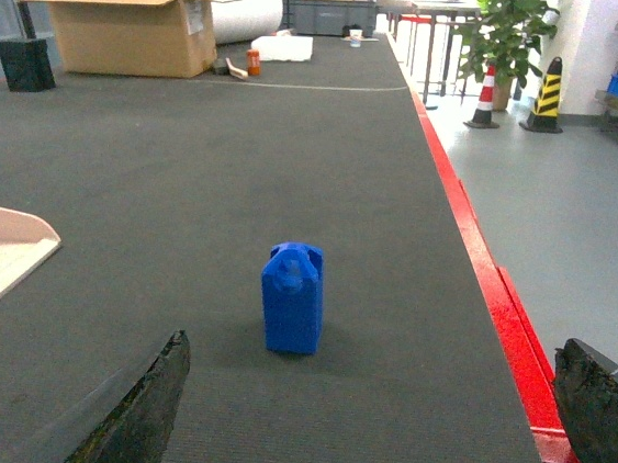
point x=99, y=110 camera range	113.3 centimeters.
point x=420, y=225 observed depth	60.6 centimeters.
point x=420, y=225 → point x=197, y=385 length	37.3 centimeters.
point x=281, y=128 to point x=99, y=110 straight line	48.9 centimeters.
